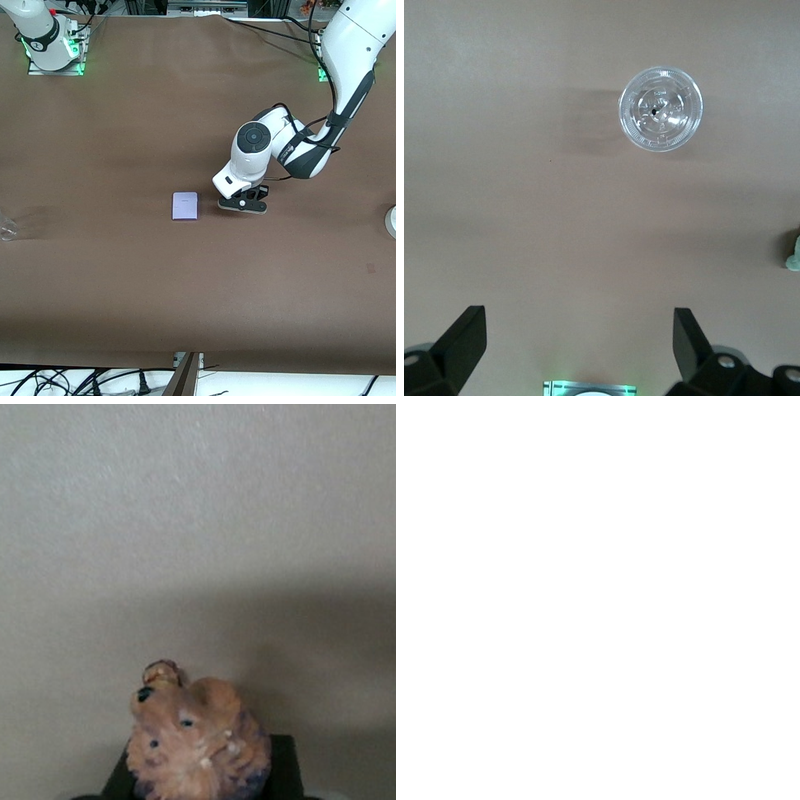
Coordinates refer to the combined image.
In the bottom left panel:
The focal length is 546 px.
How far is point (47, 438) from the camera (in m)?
0.179
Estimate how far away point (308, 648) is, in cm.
18.1
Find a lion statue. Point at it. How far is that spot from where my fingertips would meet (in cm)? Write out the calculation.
Where the fingertips would meet: pixel (210, 767), depth ≈ 16.4 cm
Lion statue: pixel (200, 758), depth ≈ 12.3 cm
Ahead = object depth − fingertip depth = 12.3 − 16.4 = -4.1 cm
Right of the fingertips ≈ 0.0 cm
Down from the fingertips ≈ -1.8 cm
Distance = √(ahead² + right² + down²) = √((-4.1)² + 0.0² + (-1.8)²) = 4.5 cm
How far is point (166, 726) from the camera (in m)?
0.125
